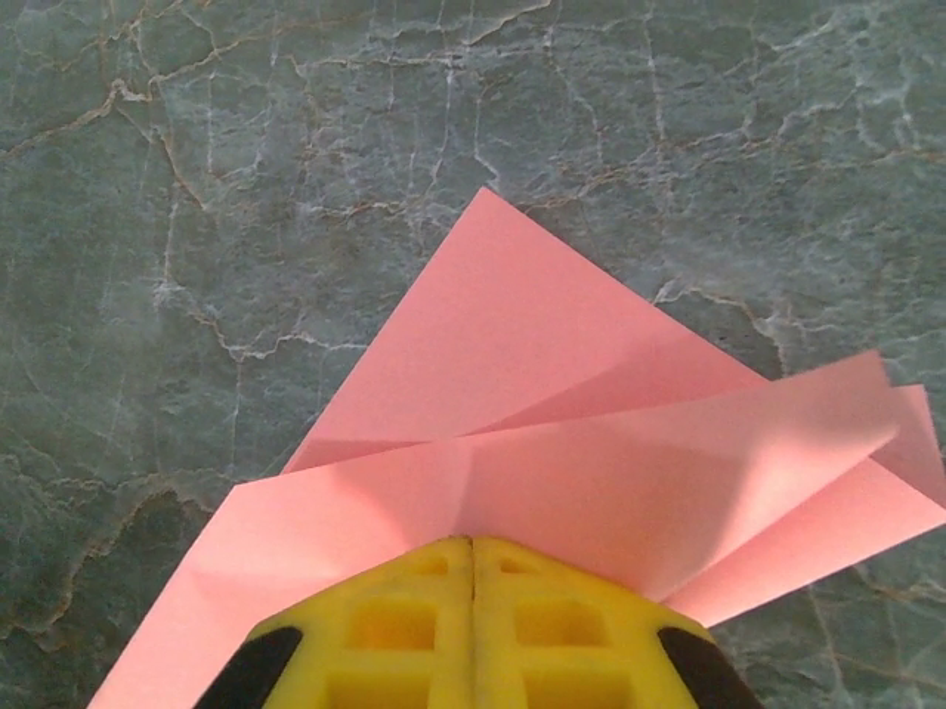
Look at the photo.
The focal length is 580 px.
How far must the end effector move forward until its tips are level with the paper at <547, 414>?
Roughly 0.8 centimetres ahead of the tips.
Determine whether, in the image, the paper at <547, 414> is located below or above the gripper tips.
In the image, the paper at <547, 414> is above the gripper tips.
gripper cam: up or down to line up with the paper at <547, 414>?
Up from the camera's view.
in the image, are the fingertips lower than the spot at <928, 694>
No.
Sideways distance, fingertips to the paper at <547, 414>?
My estimate is 1.0 centimetres right.
